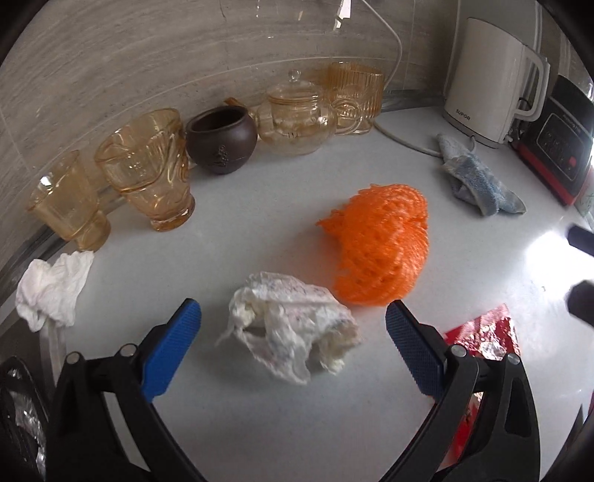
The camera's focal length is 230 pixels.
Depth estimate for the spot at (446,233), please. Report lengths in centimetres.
17.2 centimetres.

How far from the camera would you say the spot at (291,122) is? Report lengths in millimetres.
208 millimetres.

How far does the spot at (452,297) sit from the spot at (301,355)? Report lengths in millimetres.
124 millimetres.

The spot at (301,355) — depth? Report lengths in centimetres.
9.3 centimetres.

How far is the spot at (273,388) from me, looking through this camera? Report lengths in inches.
4.4 inches.

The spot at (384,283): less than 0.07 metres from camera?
No.

